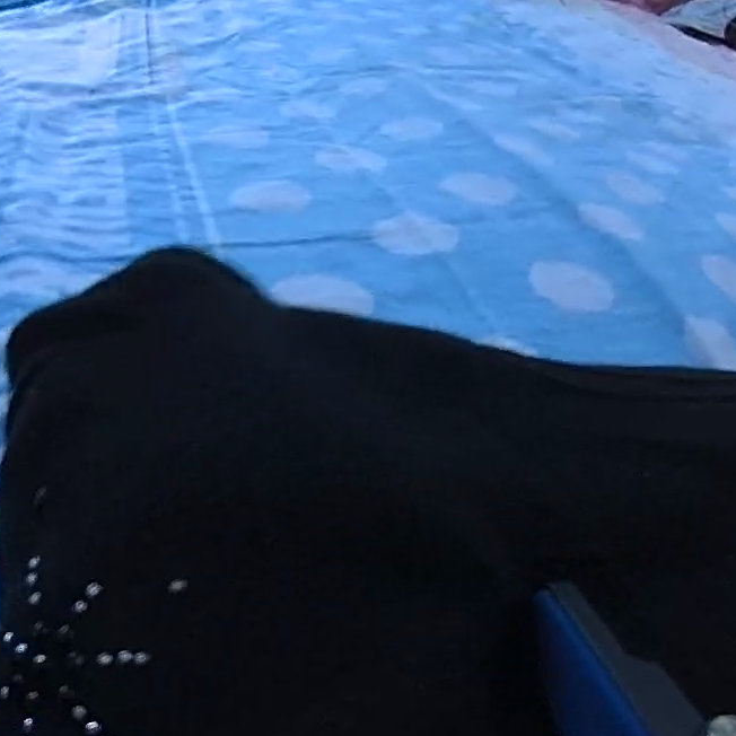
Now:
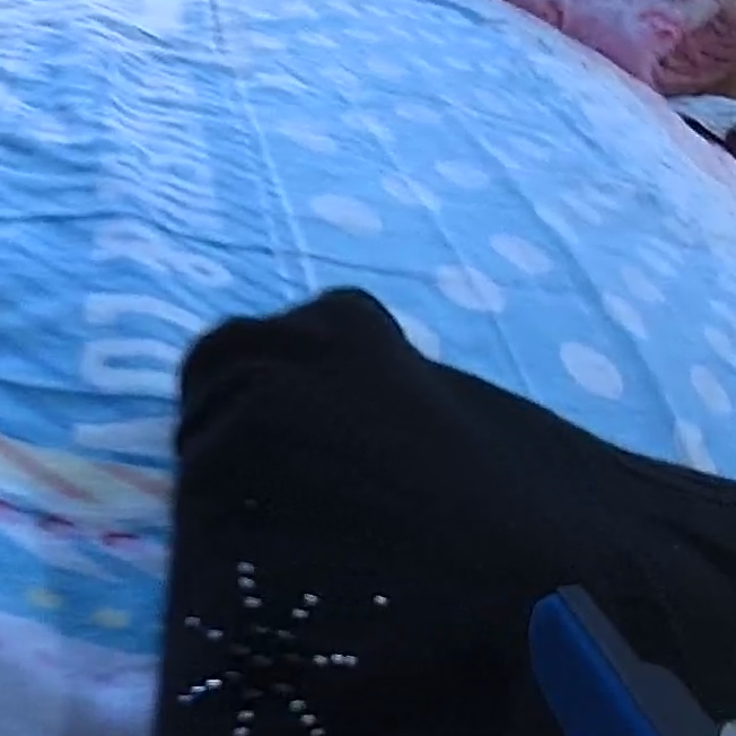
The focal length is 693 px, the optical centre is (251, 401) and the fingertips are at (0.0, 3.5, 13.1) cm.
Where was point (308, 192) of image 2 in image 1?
[229, 187]
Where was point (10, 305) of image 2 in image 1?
out of view
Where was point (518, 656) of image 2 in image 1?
[371, 628]
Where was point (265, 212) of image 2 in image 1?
[178, 217]
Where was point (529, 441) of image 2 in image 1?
[402, 375]
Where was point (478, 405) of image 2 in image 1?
[330, 346]
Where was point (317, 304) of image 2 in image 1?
[121, 274]
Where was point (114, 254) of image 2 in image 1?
[3, 293]
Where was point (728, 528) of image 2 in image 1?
[729, 431]
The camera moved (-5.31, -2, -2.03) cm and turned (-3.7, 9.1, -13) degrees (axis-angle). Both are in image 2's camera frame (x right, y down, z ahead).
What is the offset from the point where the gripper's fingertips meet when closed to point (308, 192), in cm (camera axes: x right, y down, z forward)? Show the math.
Same point in image 1: (229, 187)
Lens distortion: small
Corrected for the turn = (229, 187) rotated by (3.7, -9.1, 13) degrees = (173, 122)
Shift in x = 173 - 308 = -135 px
Pixels from centre = 173 - 251 = -78 px
Depth = (focal length * move right - pixels from centre * move ahead) / shift = (693 * (-5.31) - (-78) * (-2.03)) / (-135) = (-3679.83 - 158.34) / (-135) = -3838.17 / (-135) = 28.4 cm
Right of the camera: about 2.4 cm
Down from the camera: about -8.9 cm
From the fingertips = (right, down, depth) - fingertips = (2.4, -8.9, 28.4) - (0.0, 3.5, 13.1) = (2.4, -12.4, 15.3) cm
Between the fingers? no
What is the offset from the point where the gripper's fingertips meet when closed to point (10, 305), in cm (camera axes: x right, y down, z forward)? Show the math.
Same point in image 1: out of view, so can't triangulate
Estimated depth: about 18.1 cm
Right of the camera: about -6.6 cm
Down from the camera: about -2.6 cm
From the fingertips = (right, down, depth) - fingertips = (-6.6, -2.6, 18.1) - (0.0, 3.5, 13.1) = (-6.6, -6.1, 5.0) cm
Between the fingers? no
